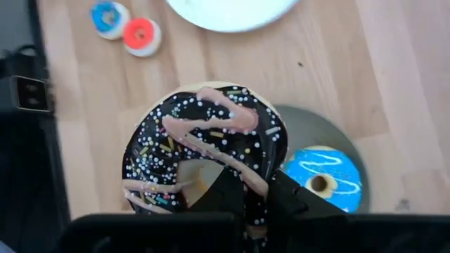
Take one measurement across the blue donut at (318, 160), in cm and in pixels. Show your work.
True span ~ 7.7 cm
Edge pixels: (295, 153), (361, 193)
Apparent span = sqrt((361 - 295)**2 + (193 - 153)**2) = 77 px
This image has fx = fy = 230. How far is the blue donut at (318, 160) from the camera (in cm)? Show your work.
Distance = focal length * true span / apparent span = 230 * 7.7 / 77 = 23.0 cm
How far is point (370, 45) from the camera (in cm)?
26.5
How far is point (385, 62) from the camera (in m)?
0.262
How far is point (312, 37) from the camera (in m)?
0.274
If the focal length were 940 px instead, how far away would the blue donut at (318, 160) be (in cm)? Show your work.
Distance = focal length * true span / apparent span = 940 * 7.7 / 77 = 94.0 cm
